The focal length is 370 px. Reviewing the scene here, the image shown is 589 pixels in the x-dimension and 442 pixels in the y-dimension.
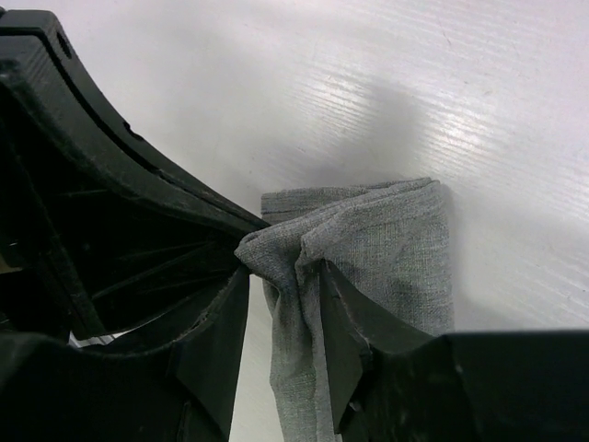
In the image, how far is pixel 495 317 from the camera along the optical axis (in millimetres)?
161

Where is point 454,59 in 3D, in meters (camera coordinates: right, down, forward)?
(0.072, -0.075, 0.164)

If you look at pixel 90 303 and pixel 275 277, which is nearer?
pixel 90 303

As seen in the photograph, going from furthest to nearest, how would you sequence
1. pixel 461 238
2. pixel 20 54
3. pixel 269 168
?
pixel 269 168
pixel 461 238
pixel 20 54

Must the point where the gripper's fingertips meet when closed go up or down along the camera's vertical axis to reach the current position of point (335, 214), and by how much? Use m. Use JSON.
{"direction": "up", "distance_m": 0.023}

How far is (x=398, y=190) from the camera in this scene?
6.29 inches

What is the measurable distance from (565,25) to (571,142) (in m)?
0.05

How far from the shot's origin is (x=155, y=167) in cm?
12.9

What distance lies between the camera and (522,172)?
153 millimetres

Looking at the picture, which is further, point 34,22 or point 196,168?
point 196,168

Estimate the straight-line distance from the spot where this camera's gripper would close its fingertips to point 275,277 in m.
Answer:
0.004

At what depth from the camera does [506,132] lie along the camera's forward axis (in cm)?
15.5

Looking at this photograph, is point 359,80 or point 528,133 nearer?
point 528,133

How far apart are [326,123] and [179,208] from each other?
0.344 feet

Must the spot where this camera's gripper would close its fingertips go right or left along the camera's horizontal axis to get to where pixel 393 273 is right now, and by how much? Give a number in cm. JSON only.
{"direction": "right", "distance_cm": 4.9}

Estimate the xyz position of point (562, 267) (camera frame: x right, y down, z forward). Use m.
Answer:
(0.109, 0.018, 0.148)

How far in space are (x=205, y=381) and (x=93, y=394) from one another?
48 mm

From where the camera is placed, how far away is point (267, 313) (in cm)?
22.6

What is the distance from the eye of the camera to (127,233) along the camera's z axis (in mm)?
126

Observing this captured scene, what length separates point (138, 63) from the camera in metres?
0.27

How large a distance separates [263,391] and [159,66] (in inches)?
9.31

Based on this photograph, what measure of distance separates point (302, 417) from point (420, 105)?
0.550ft

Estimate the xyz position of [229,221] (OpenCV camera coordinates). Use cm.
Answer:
(-2.6, -0.1, 14.5)

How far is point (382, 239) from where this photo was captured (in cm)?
15.7

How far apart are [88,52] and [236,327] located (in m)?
0.29

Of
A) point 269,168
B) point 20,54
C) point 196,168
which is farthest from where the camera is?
point 196,168

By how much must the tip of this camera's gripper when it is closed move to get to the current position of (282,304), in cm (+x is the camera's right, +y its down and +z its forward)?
(-0.1, 1.6, 1.0)
